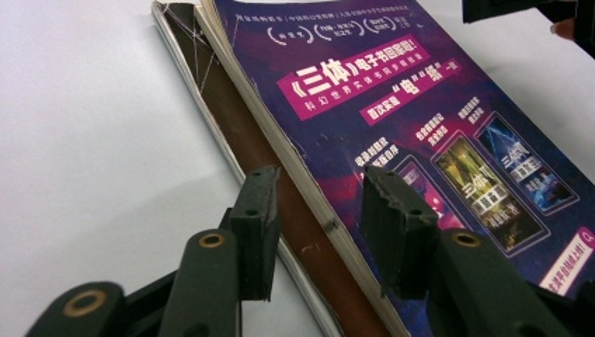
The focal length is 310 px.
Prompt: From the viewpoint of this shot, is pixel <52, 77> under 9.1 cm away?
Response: nope

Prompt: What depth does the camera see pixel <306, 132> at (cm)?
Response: 12.2 cm from the camera.

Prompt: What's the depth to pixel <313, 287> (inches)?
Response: Somewhere near 4.4 in.

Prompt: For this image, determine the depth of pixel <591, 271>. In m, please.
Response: Pixel <591, 271> sits about 0.153 m away.

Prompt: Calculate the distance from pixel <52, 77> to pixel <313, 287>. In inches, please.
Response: That's roughly 5.4 in.

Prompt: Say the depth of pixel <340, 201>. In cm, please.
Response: Estimated at 10.5 cm.

